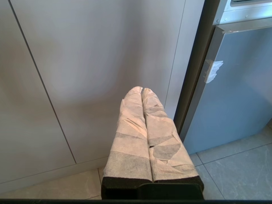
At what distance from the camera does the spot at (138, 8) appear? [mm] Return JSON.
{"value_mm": 518}
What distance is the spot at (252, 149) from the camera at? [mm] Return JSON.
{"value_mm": 1209}
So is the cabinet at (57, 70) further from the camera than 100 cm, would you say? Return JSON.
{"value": false}
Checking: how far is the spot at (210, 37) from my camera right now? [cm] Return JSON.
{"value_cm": 65.2}
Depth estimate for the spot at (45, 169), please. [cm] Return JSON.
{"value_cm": 88.4}
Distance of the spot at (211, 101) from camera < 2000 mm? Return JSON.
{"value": true}
